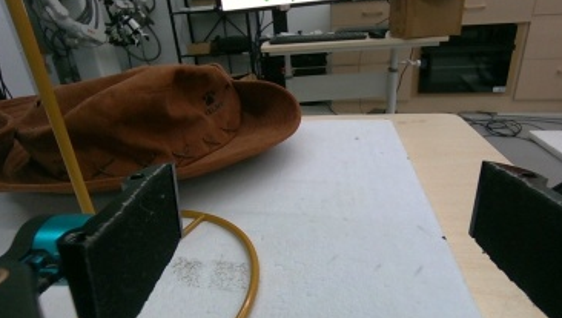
The spot at (x=5, y=160) has a depth from the camera of 12.7 inches.
From where the picture was taken, the spot at (x=435, y=79) is about 99.9 inches away.
Of the pair the spot at (x=92, y=100) and the spot at (x=423, y=48), the one farther out is the spot at (x=423, y=48).
The camera is separated from the spot at (x=99, y=114) by 11.3 inches.
The real-world distance between the spot at (x=423, y=48) and the spot at (x=467, y=100) is approximately 21.1 inches.
Weighing the spot at (x=171, y=108) against the spot at (x=467, y=100) for camera distance, the nearer is the spot at (x=171, y=108).
The distance from the spot at (x=92, y=100) to the spot at (x=435, y=79) is 105.6 inches.
